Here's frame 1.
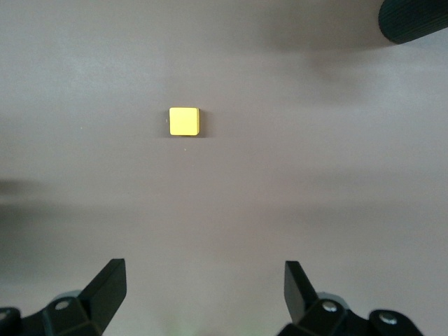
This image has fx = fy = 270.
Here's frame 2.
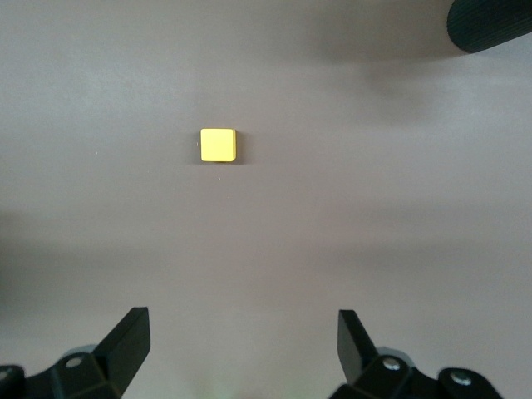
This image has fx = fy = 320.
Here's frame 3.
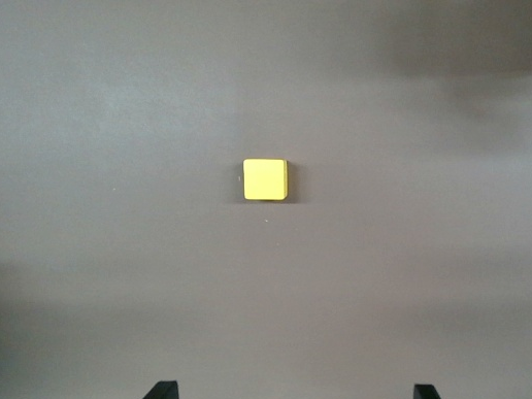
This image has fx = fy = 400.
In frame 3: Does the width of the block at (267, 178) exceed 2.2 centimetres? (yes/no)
Yes.
